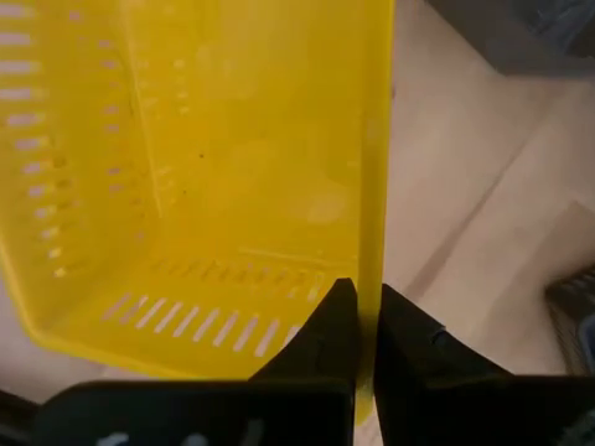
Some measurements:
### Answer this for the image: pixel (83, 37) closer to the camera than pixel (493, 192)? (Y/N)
Y.

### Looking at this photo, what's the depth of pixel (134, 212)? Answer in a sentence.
The distance from the camera to pixel (134, 212) is 18.7 centimeters.

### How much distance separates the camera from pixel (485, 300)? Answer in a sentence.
The camera sees pixel (485, 300) at a depth of 25.9 centimeters.

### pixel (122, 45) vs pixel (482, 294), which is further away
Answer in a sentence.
From the camera's viewpoint, the farther of pixel (122, 45) and pixel (482, 294) is pixel (482, 294).

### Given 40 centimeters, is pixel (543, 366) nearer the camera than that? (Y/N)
Y.

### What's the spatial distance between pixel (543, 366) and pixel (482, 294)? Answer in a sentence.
As the crow flies, pixel (543, 366) to pixel (482, 294) is 7.8 centimeters.

